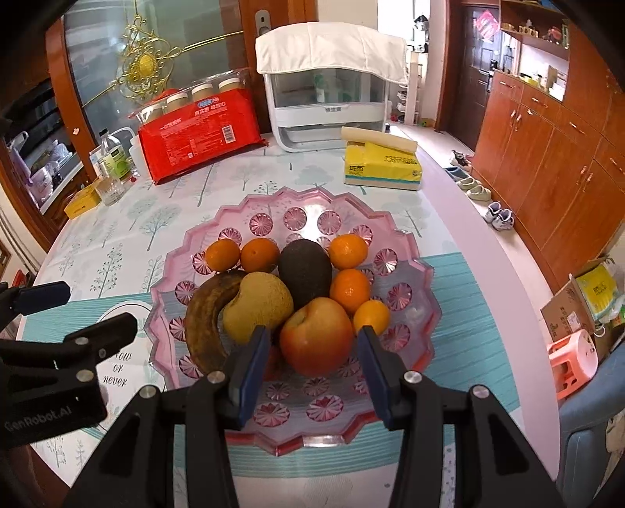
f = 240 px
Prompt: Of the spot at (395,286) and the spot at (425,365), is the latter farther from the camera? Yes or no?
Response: no

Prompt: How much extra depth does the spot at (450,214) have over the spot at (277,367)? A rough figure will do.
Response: approximately 6 inches

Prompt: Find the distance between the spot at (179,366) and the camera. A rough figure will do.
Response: approximately 7 inches

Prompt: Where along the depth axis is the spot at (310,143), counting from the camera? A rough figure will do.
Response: approximately 19 inches

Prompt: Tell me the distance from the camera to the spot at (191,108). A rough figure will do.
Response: approximately 16 inches

